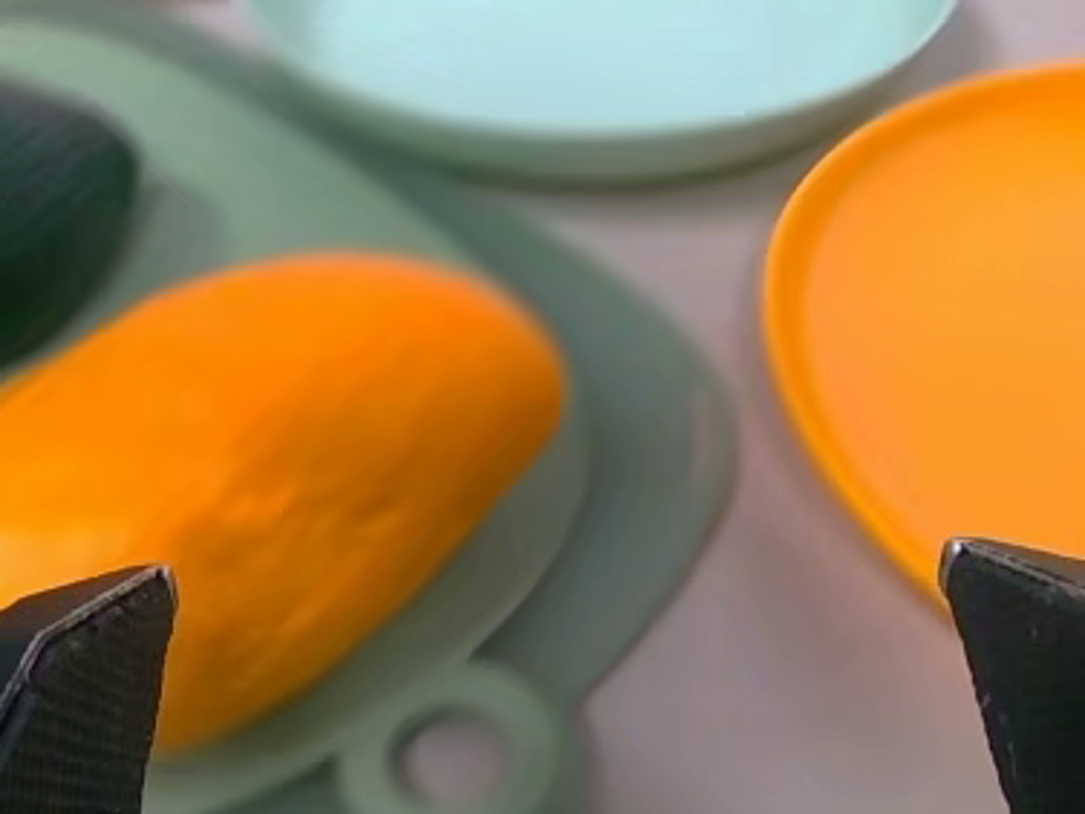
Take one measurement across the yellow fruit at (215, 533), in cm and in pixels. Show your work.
True size: about 5.8 cm
Edges: (96, 332), (305, 685)
Size in pixels = sqrt((305 - 96)^2 + (685 - 332)^2) = 410 px
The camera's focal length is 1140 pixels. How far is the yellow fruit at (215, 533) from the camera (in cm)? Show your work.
Distance from the camera = focal length * true size / size in pixels = 1140 * 5.8 / 410 = 16.1 cm
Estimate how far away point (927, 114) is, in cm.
25.1
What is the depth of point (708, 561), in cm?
19.6
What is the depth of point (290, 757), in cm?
17.4
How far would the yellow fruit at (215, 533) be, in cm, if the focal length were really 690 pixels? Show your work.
Distance from the camera = focal length * true size / size in pixels = 690 * 5.8 / 410 = 9.8 cm
